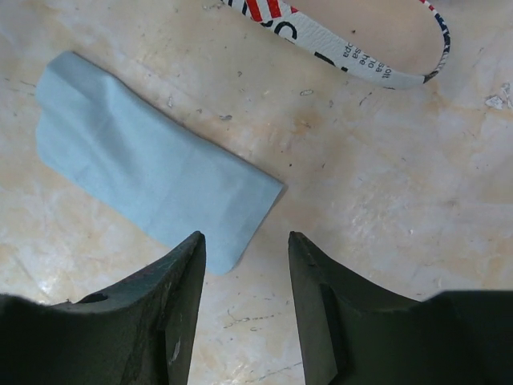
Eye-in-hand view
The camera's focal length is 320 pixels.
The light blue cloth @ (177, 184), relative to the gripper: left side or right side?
left
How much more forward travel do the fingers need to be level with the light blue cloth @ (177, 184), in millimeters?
37 millimeters
